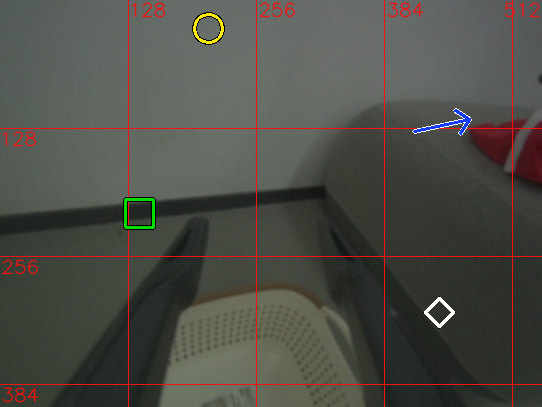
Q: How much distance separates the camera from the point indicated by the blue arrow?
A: Approximately 517mm.
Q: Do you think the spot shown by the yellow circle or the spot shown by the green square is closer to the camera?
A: The spot shown by the yellow circle.
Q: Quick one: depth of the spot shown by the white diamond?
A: Approximately 436mm.
